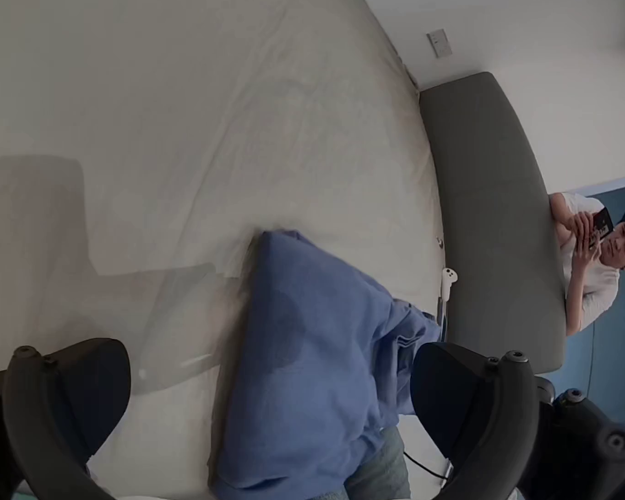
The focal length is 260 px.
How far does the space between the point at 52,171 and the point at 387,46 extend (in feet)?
3.935

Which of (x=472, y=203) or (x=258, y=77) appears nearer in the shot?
(x=258, y=77)

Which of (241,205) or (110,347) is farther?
(241,205)

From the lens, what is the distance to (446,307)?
93.1 cm

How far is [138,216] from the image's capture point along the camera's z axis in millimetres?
100

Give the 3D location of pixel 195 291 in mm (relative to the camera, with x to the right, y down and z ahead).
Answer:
(-60, 23, 124)

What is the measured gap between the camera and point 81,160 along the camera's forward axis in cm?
7.6

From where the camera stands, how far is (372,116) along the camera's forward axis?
0.408 metres

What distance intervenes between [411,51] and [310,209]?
56.85 inches

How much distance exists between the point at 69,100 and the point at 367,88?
0.482m

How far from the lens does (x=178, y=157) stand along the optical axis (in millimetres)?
118

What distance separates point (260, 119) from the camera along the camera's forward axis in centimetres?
17.3

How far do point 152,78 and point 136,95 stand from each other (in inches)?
0.66

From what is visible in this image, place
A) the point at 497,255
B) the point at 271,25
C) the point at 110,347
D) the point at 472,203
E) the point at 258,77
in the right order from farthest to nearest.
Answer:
the point at 472,203
the point at 497,255
the point at 271,25
the point at 258,77
the point at 110,347

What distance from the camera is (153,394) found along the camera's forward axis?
9.8cm

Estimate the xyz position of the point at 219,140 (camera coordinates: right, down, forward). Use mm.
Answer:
(-56, -66, 141)

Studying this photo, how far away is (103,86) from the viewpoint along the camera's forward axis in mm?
80

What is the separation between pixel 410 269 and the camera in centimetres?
47.9

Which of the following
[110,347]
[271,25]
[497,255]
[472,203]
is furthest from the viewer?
[472,203]

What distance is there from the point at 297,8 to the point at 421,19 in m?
1.166

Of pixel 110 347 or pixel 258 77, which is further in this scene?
pixel 258 77

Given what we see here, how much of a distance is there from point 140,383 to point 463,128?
1441 millimetres

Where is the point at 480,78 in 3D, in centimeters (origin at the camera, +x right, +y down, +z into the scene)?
(98.9, -90.0, 105.7)
